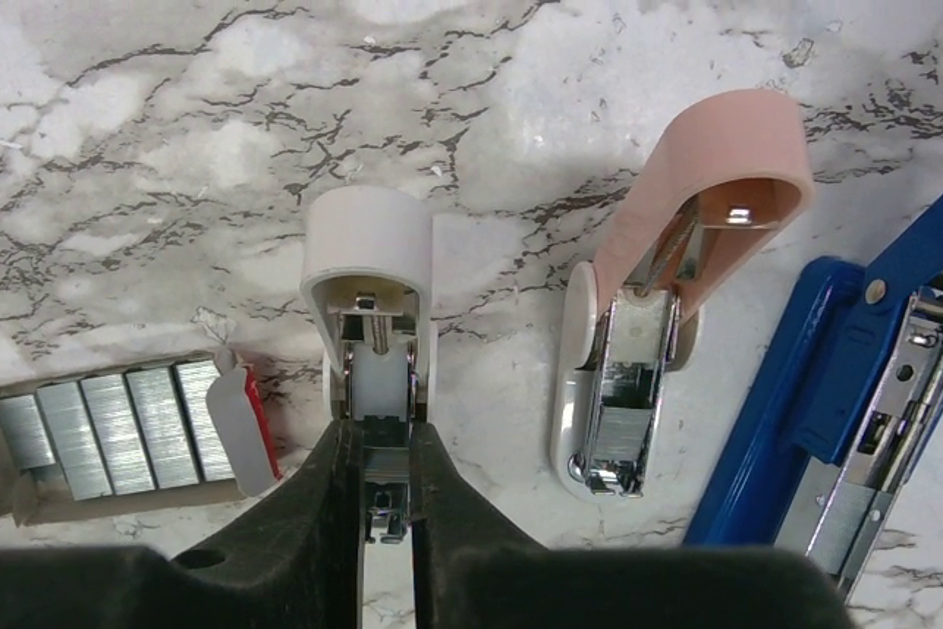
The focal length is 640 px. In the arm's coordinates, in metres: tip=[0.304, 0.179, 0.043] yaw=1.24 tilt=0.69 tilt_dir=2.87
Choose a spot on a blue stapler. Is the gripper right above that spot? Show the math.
Blue stapler: pixel (885, 321)
Spot straight below the gripper: (398, 403)
Offset right in the image ≈ 0.112 m
Offset up in the image ≈ 0.026 m
Image right, in the arm's axes = (cos(yaw), sin(yaw)) = (cos(1.24), sin(1.24)) = (0.325, 0.946)
Image up, in the arm's axes = (-sin(yaw), cos(yaw)) = (-0.946, 0.325)
Move = offset right · image right + offset up · image up = 0.112 · (0.325, 0.946) + 0.026 · (-0.946, 0.325) = (0.012, 0.114) m
New position = tip + move = (0.304, 0.179) + (0.012, 0.114) = (0.316, 0.293) m
Length of the move = √(0.012² + 0.114²) = 0.115 m
Lined up (within 0.02 m)? 0.115 ≥ 0.02, so no
